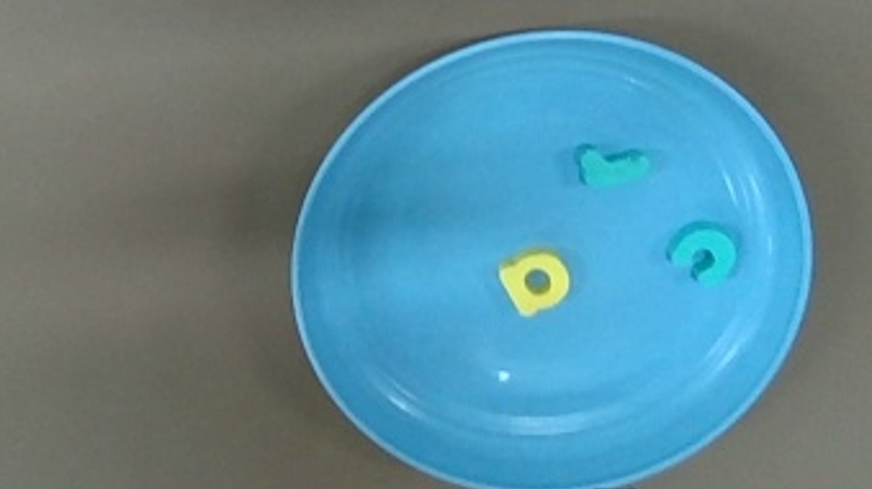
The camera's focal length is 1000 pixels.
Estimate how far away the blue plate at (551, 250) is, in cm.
37.9
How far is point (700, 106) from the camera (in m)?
0.369
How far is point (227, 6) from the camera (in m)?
0.374
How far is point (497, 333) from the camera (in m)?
0.410
